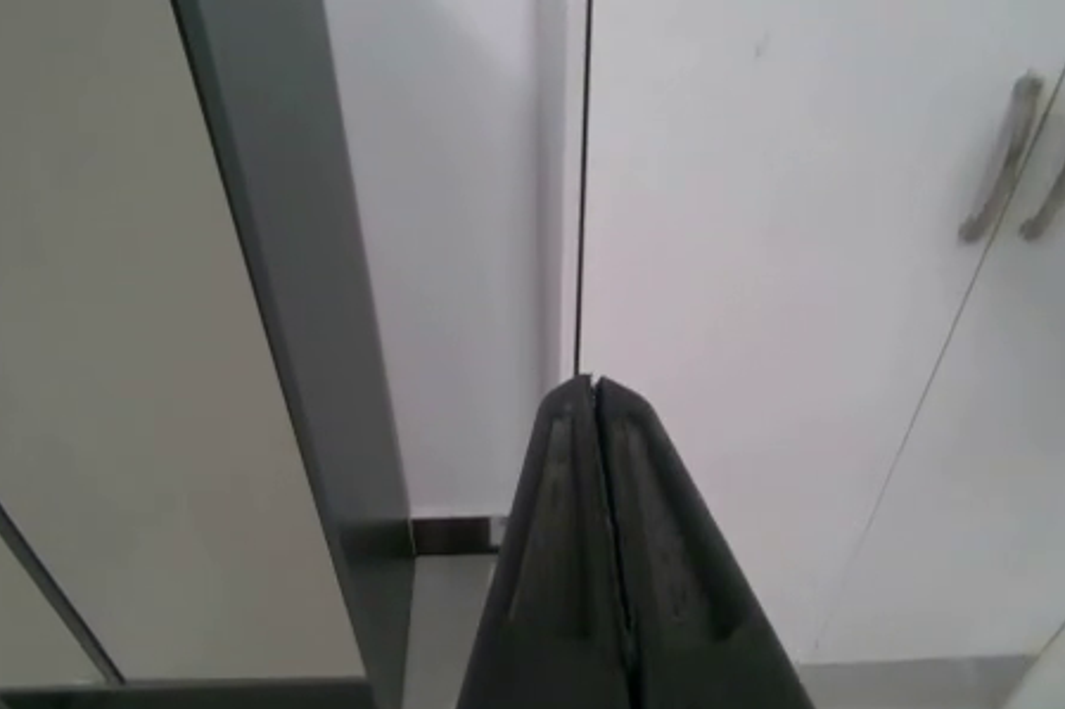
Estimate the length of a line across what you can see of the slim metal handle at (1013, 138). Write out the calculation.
Physical size ≈ 8.4 cm
Endpoints: (974, 240), (1037, 76)
Size in the image = √((1037 − 974)² + (240 − 76)²) = 176 px
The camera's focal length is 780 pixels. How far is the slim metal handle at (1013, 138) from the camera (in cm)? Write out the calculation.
Depth = focal length × physical size ÷ size in the image = 780 × 8.4 ÷ 176 = 37.2 cm
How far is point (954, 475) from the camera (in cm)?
56.4
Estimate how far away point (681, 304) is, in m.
0.454
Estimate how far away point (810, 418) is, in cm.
52.0
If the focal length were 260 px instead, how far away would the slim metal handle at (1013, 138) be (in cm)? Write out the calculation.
Depth = focal length × physical size ÷ size in the image = 260 × 8.4 ÷ 176 = 12.4 cm
